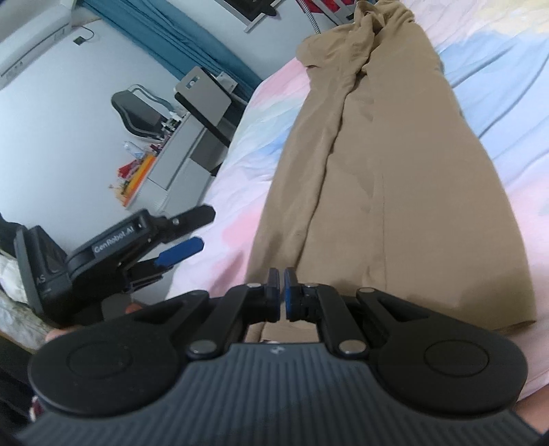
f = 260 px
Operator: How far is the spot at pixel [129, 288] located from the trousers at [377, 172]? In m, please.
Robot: approx. 0.27 m
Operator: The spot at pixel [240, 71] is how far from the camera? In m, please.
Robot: approx. 1.75 m
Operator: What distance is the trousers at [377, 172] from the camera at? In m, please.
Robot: approx. 0.22 m
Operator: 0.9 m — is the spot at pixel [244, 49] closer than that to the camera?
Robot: no
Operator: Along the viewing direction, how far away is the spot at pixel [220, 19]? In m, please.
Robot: approx. 1.44 m
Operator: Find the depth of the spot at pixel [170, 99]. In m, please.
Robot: approx. 1.75 m
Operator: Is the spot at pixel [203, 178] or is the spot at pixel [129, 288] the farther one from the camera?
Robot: the spot at pixel [203, 178]
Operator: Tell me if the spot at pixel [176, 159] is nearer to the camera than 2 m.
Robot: yes
